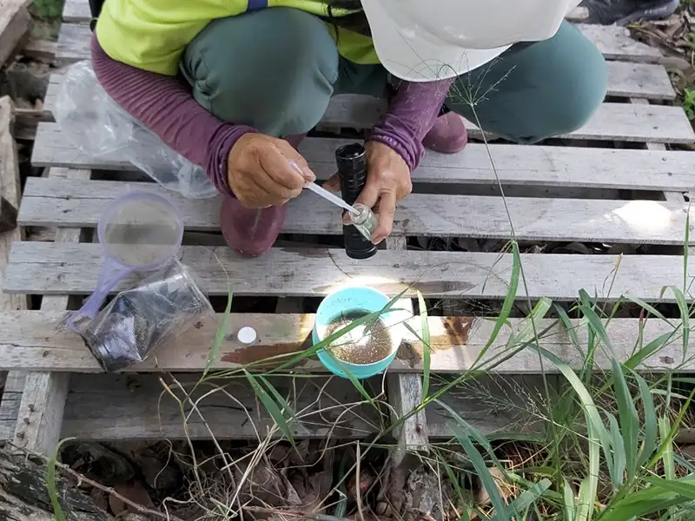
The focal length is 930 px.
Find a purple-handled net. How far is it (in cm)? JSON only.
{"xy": [132, 244], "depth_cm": 139.7}
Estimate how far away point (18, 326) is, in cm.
130.8
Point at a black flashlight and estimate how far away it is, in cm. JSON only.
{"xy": [350, 194], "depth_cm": 125.8}
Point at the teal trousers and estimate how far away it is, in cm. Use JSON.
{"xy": [313, 70], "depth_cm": 124.6}
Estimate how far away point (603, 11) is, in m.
1.756
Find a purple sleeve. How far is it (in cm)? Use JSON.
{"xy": [169, 115], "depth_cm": 126.6}
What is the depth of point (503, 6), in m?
1.003
